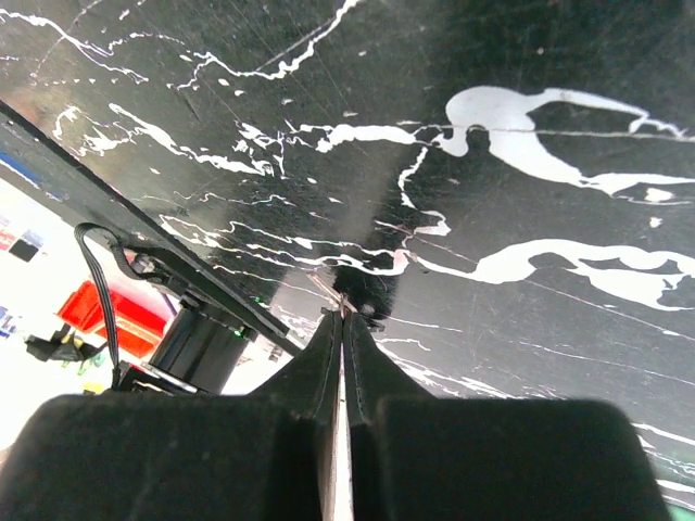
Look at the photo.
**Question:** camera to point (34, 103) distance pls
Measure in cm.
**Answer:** 14.6 cm

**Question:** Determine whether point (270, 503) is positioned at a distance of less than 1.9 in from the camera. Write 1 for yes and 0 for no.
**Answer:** 1

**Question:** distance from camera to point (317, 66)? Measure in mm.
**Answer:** 75 mm

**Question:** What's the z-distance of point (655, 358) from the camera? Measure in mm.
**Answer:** 116 mm

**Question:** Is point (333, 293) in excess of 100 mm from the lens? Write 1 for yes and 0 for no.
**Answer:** 1

